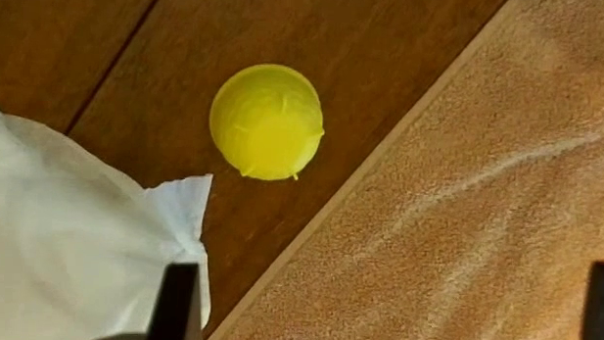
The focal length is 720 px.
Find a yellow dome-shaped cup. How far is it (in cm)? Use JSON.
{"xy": [266, 122], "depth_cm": 34.6}
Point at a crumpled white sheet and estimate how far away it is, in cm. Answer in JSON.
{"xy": [0, 225], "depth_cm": 36.3}
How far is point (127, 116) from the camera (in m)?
0.368
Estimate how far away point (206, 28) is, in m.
0.353
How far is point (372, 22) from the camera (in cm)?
36.5
